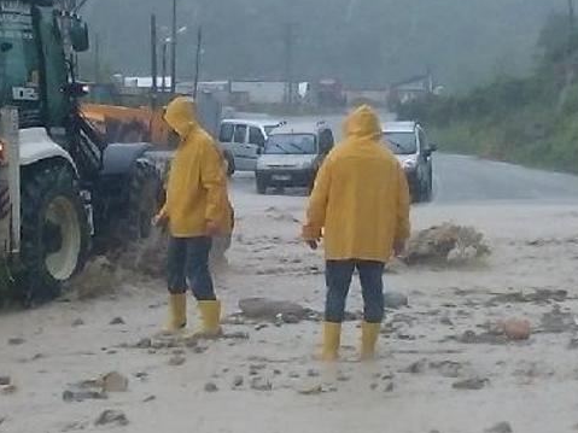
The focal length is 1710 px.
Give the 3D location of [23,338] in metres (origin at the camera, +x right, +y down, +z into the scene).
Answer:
(-1.99, 0.92, 12.80)

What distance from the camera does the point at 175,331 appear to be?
41.8ft

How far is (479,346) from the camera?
11813mm

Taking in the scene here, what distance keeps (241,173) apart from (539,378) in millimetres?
38151

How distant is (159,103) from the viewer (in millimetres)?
54961

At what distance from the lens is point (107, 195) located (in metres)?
16.3

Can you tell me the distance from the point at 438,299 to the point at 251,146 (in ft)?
108

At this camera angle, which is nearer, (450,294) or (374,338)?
(374,338)

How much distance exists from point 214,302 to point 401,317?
1.87m

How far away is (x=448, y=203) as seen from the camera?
35341mm

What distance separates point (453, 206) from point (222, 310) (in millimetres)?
18949

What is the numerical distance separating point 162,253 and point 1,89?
2499 mm

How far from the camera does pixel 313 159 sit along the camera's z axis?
131ft

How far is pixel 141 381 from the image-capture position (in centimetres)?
1054

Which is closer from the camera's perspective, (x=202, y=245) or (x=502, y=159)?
(x=202, y=245)

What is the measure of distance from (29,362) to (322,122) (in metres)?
33.3

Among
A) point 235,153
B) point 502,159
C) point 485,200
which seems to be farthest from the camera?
point 502,159

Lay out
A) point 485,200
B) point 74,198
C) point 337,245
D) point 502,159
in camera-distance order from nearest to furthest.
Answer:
point 337,245 < point 74,198 < point 485,200 < point 502,159

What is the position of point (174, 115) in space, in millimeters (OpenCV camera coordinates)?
(-839, -742, 12505)

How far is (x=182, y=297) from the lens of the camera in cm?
1278

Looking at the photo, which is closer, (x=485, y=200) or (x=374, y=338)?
(x=374, y=338)

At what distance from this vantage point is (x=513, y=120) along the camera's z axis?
76.3 m

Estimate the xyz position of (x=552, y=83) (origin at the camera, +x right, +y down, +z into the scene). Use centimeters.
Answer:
(1135, -573, 7423)
